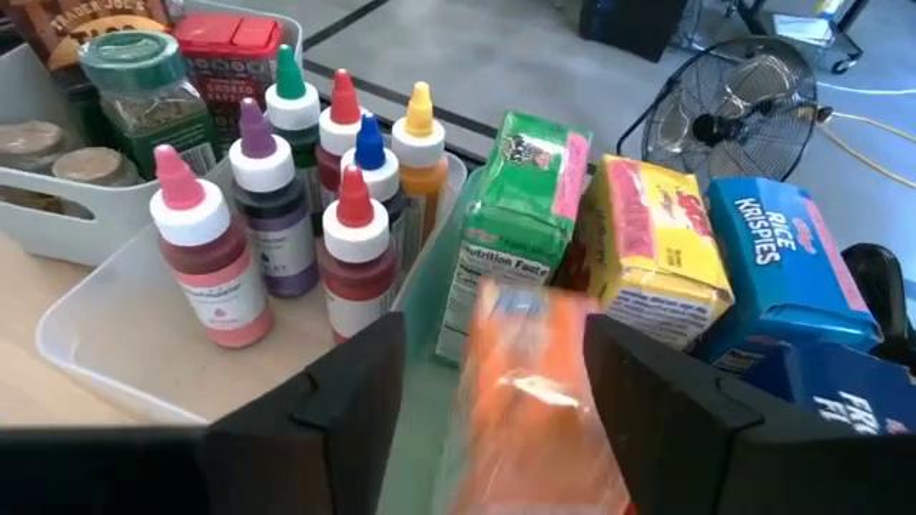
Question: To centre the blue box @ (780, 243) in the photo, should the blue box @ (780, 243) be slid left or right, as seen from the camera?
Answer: left

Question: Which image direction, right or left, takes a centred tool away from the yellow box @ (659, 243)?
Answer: left

